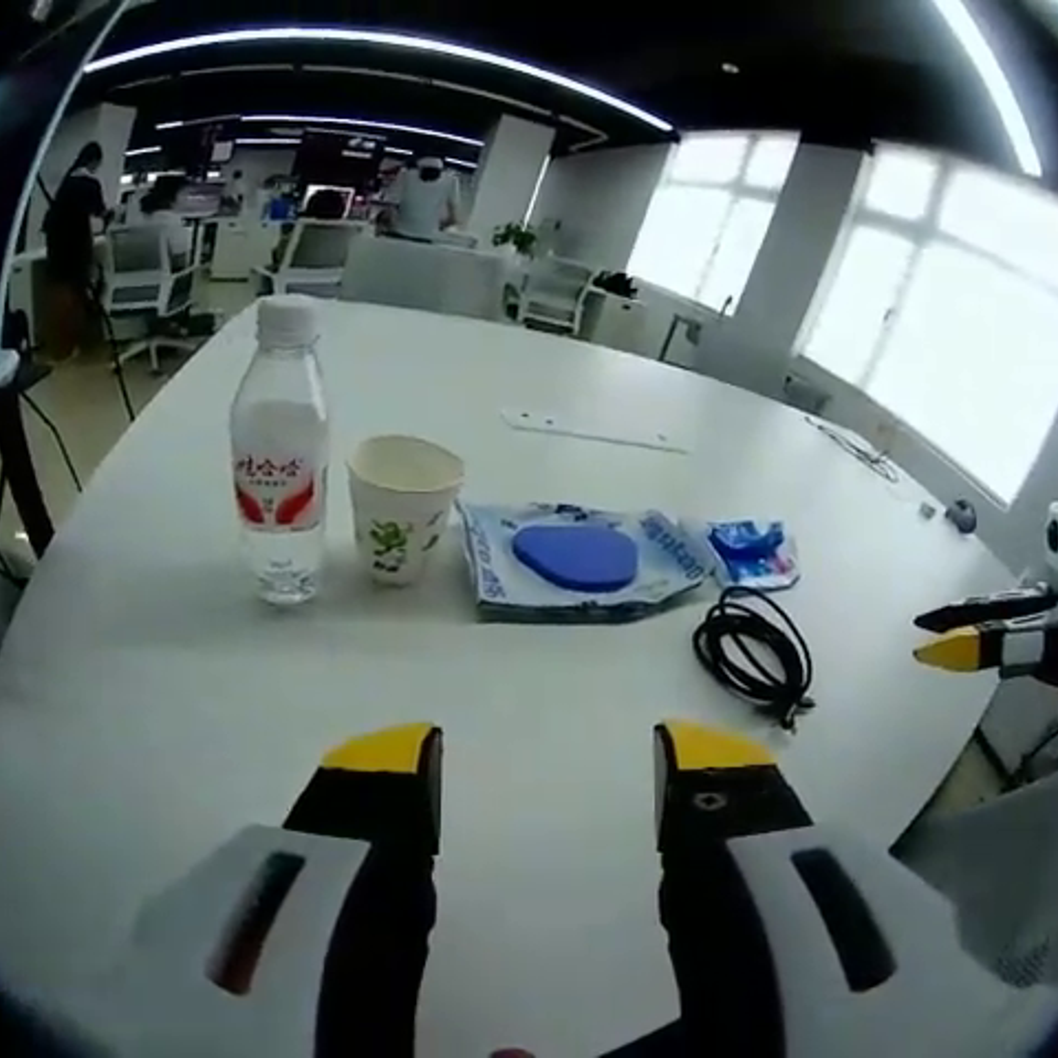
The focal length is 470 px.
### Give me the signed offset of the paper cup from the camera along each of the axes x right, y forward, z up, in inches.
(-3.2, 10.0, 0.4)

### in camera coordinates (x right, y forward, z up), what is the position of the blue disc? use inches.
(0.8, 14.3, -0.9)

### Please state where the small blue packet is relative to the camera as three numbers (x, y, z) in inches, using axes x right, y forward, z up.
(8.2, 17.6, -1.0)

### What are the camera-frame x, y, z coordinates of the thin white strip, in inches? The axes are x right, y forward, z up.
(2.3, 24.7, 5.1)

